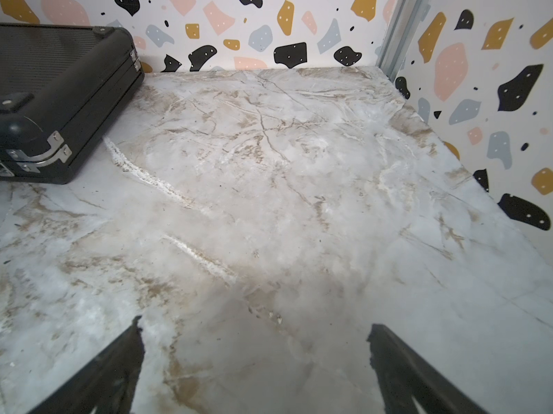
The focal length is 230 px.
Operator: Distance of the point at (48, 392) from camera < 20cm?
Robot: Yes.
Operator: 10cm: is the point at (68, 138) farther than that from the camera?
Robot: Yes.
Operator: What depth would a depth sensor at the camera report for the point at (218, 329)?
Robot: Depth: 14.6cm.
